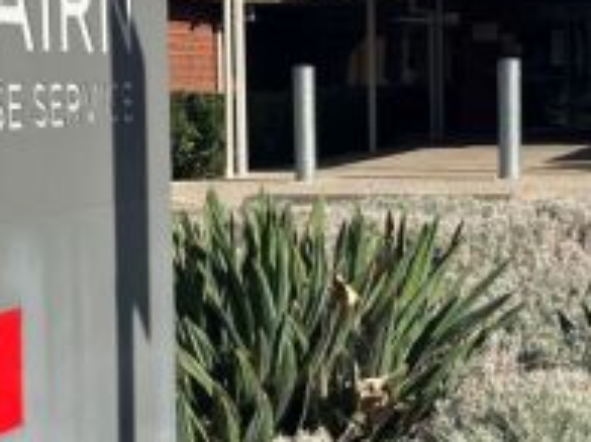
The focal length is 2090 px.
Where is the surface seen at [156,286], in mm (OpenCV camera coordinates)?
(-232, 108, 3472)

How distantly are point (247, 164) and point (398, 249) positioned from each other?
58.8 feet

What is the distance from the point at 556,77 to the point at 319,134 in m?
6.23

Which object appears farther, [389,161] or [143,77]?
[389,161]

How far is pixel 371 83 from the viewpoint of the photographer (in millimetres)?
28214

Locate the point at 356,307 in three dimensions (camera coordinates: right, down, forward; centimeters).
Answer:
(16, 23, 546)

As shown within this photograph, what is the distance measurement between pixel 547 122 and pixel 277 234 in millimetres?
26728

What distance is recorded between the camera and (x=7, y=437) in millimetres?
2942

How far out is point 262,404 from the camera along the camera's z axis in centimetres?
495

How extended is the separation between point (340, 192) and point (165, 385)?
55.5 feet

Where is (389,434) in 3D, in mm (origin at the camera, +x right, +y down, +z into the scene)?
(239, 544, 5343)

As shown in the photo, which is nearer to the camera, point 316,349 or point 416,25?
point 316,349

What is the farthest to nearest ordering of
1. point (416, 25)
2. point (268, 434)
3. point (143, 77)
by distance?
point (416, 25), point (268, 434), point (143, 77)

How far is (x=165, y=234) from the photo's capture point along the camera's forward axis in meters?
3.50

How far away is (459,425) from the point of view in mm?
4794

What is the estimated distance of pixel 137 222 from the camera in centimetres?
340

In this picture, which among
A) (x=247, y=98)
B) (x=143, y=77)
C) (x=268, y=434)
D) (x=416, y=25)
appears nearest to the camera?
(x=143, y=77)

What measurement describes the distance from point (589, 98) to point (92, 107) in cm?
2886

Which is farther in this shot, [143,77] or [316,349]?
[316,349]

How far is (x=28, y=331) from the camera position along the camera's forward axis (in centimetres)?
300

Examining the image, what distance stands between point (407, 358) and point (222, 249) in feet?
1.97

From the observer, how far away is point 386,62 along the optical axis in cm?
3266

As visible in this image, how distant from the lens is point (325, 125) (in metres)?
27.1
